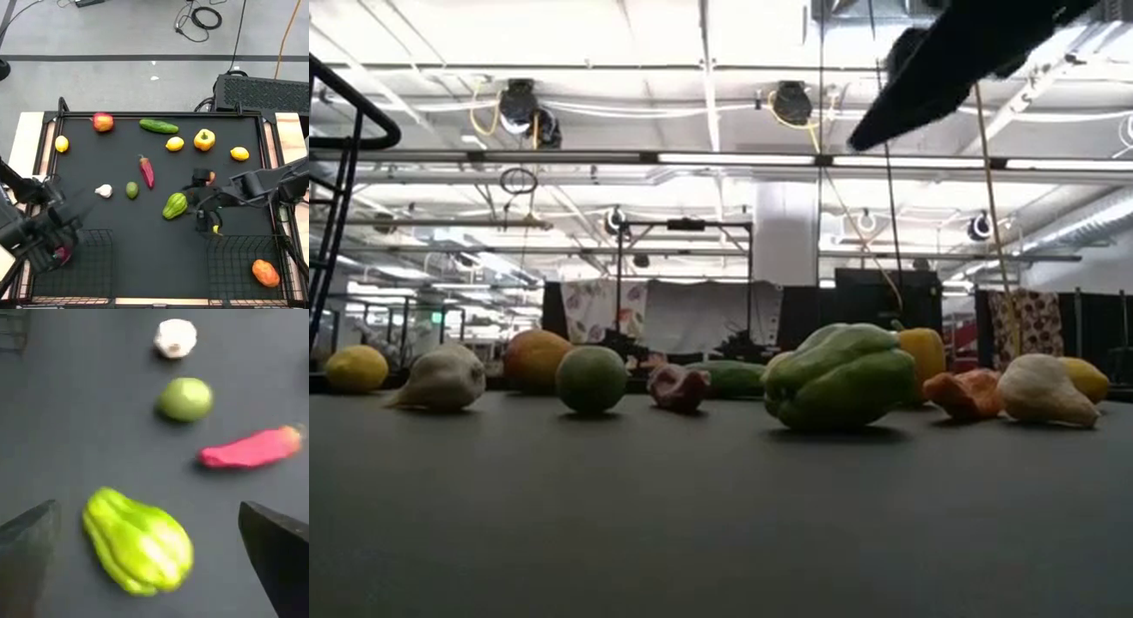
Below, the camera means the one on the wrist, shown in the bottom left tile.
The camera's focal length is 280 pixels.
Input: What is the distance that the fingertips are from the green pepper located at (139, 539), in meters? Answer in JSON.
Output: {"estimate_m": 0.116}
